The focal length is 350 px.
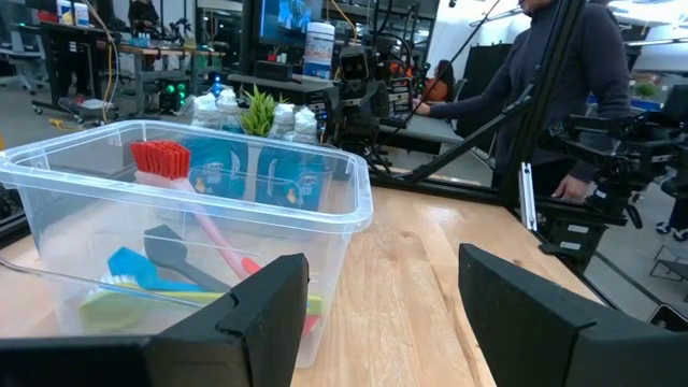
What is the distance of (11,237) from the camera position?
0.38 m

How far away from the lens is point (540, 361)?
0.07 meters

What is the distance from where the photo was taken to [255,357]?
0.06 metres

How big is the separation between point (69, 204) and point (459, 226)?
0.56 metres

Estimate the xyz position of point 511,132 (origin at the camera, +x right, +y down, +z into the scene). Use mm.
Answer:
(360, -141, 760)

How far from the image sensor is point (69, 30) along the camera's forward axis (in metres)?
3.52

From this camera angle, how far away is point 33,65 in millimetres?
4093

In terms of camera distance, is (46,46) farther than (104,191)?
Yes

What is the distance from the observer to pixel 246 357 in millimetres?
60

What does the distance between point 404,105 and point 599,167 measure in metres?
0.49

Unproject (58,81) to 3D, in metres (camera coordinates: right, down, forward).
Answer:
(-3.143, -1.265, 3.755)

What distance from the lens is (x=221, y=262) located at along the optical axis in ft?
0.77

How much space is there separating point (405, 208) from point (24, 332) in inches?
21.44

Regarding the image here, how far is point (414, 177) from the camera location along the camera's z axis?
761 millimetres

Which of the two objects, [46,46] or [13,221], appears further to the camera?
[46,46]

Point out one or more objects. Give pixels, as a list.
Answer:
- person [559, 86]

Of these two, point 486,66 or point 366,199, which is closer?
point 366,199

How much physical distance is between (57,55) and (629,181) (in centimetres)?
496.2
